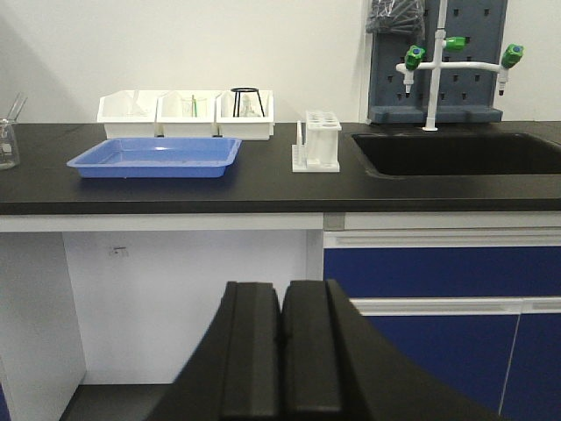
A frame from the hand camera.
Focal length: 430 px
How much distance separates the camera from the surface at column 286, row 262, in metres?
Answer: It's 1.215 metres away.
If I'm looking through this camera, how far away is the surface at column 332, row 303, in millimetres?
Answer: The camera is 105 millimetres from the surface at column 332, row 303.
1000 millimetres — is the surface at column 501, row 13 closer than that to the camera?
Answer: No
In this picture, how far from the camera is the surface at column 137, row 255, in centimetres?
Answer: About 120.1 centimetres.
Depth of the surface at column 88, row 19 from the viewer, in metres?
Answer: Around 1.348 metres.
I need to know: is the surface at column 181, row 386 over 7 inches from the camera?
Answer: No
